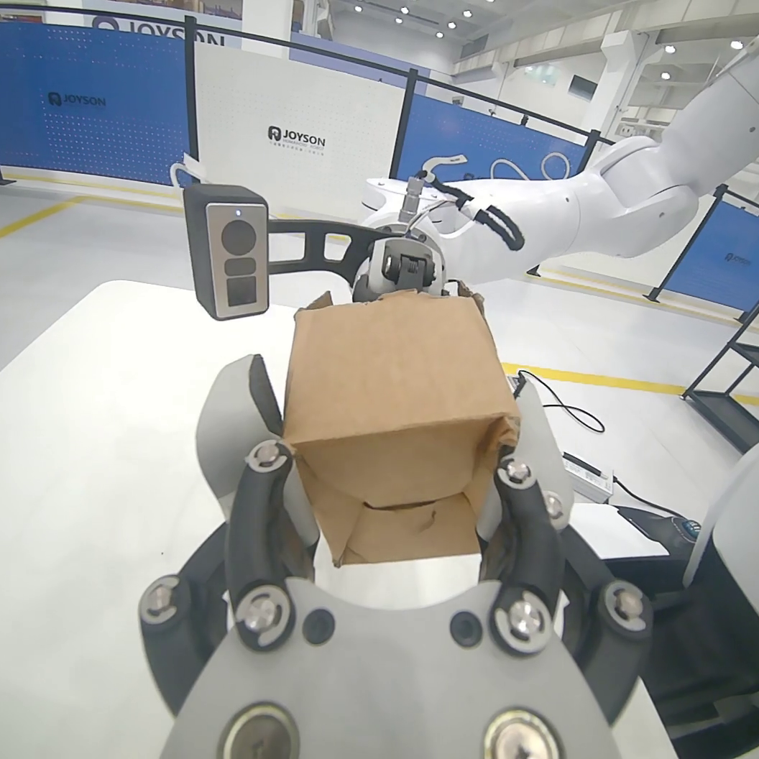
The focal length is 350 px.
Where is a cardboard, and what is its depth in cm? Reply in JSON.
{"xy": [402, 412], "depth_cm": 10.3}
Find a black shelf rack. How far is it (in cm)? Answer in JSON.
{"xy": [721, 410], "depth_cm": 183.3}
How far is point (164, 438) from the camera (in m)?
0.324
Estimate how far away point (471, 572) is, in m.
0.300
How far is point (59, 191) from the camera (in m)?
2.306
